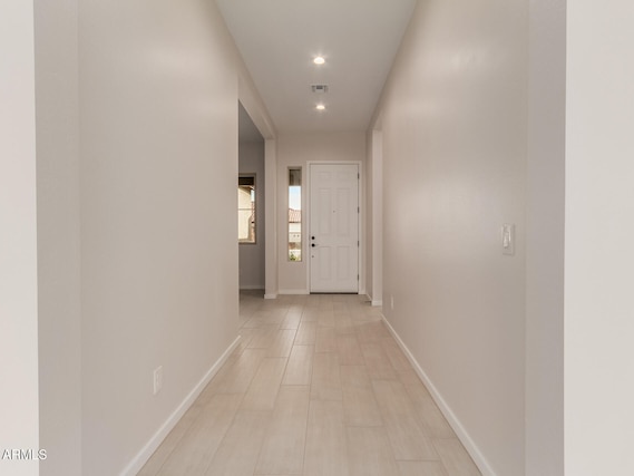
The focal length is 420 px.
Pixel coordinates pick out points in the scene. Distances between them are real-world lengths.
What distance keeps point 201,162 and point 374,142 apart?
12.1 ft

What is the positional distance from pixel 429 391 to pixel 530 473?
5.00 feet

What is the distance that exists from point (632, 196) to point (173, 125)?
6.83ft

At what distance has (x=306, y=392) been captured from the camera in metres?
2.76

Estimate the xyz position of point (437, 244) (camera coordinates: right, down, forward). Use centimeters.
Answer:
(74, 4, 256)

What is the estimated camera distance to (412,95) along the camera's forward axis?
3325 millimetres

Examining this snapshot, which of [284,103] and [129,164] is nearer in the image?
[129,164]

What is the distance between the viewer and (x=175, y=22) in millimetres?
2323

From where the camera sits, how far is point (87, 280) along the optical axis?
1444mm

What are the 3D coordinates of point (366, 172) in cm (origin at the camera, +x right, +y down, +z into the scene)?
(83, -111, 704)

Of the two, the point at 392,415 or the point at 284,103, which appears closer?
the point at 392,415

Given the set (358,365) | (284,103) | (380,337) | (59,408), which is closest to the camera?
(59,408)

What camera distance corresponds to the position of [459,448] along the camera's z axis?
202cm

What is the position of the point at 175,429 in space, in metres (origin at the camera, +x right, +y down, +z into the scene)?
(-0.75, 1.02, 2.23)

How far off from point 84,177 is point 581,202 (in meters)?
1.53

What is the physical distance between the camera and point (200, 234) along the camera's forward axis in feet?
9.18

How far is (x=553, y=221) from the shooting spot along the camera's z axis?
111 cm

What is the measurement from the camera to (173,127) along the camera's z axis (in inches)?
90.3

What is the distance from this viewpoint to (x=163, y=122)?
215 cm

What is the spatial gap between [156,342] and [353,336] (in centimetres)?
261

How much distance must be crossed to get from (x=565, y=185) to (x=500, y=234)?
1.94 ft

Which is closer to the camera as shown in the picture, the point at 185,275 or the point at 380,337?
the point at 185,275

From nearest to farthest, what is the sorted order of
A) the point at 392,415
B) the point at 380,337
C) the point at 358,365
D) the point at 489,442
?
the point at 489,442, the point at 392,415, the point at 358,365, the point at 380,337
